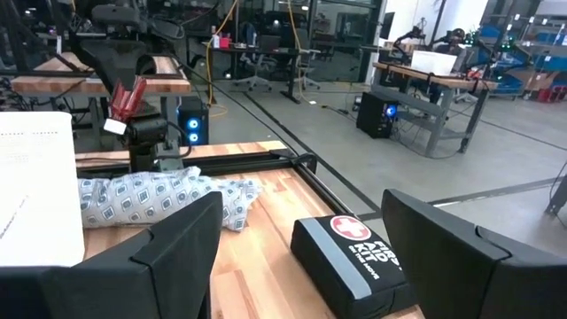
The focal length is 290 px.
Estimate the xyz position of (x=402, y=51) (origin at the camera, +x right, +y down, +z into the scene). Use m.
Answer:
(1.393, -1.238, 3.348)

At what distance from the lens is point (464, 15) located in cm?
390.0

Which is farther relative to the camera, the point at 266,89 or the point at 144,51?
the point at 266,89

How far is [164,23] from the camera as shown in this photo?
493mm

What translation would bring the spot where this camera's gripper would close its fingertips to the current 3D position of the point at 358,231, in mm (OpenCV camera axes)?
(111, 100, 356)

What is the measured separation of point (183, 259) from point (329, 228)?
41.0cm

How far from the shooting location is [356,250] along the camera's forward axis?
42.0 centimetres

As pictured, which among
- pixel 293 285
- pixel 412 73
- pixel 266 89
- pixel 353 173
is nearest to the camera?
pixel 293 285

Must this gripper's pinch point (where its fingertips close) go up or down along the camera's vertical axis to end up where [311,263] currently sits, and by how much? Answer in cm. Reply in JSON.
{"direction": "down", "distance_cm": 14.2}

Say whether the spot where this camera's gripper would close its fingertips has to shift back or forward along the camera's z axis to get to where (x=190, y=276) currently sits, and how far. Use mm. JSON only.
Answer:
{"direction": "back", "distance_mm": 32}

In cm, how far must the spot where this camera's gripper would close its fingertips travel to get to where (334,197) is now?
55.3

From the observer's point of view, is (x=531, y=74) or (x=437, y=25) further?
(x=531, y=74)

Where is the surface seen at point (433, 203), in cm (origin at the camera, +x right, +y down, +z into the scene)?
(125.8, 37.9, 240.0)

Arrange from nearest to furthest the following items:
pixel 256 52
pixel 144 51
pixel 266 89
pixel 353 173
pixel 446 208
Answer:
pixel 144 51 < pixel 446 208 < pixel 353 173 < pixel 256 52 < pixel 266 89

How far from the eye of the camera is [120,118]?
1.561 feet

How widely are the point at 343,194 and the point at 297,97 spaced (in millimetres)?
3109

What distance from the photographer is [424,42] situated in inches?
144.69

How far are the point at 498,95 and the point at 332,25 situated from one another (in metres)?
3.678

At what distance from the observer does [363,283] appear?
36.7cm

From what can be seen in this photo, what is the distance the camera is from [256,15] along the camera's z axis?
4545 mm

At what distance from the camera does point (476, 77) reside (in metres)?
2.892

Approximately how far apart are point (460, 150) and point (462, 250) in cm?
407.1

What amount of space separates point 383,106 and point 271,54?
7.197ft

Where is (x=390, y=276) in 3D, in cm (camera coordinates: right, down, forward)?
(14.2, 15.8, 38.2)

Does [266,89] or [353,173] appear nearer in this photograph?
[353,173]

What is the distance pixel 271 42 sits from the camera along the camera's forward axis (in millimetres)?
4578

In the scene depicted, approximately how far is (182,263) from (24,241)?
1.569ft
